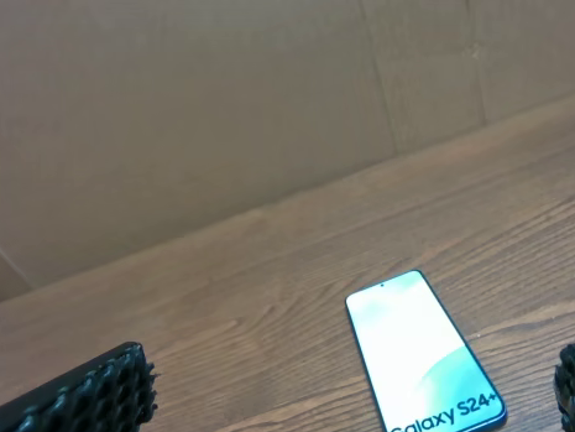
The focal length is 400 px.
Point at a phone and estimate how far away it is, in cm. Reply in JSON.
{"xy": [439, 402], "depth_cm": 26.1}
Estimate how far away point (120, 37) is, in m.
0.52
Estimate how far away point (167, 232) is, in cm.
66.4
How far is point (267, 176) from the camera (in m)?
0.64
